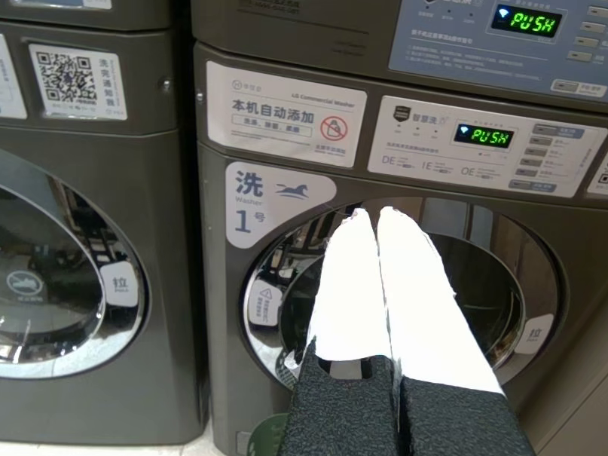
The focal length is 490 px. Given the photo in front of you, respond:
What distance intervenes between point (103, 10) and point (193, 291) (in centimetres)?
49.0

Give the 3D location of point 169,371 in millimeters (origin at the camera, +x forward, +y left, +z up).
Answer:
(991, 271, -290)

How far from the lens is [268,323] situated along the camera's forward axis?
0.827 meters

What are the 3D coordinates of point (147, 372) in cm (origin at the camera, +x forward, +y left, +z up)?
(98.3, 31.3, -28.9)

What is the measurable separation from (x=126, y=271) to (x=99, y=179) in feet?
0.591

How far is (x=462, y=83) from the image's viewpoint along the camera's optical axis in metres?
0.534

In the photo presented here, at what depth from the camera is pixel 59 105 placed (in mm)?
617

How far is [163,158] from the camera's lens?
26.94 inches

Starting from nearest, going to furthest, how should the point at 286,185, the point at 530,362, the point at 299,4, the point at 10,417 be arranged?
the point at 299,4, the point at 286,185, the point at 530,362, the point at 10,417

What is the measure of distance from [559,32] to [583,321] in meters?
0.528

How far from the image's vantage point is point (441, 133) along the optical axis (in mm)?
574

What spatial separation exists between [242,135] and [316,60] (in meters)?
0.134

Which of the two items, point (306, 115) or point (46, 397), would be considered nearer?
point (306, 115)

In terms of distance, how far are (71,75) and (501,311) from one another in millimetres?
709

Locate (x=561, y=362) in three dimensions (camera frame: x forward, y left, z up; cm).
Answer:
(92.6, -50.9, -26.6)

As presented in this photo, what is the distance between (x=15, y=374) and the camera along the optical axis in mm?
958

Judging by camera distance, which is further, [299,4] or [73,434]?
[73,434]

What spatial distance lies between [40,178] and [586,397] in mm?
1037

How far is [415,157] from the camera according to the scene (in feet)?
1.964

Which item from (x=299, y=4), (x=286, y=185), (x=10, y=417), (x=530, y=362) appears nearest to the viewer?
(x=299, y=4)

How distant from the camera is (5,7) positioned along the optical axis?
0.540 meters

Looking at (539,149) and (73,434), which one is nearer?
(539,149)

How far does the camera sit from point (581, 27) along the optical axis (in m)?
0.487
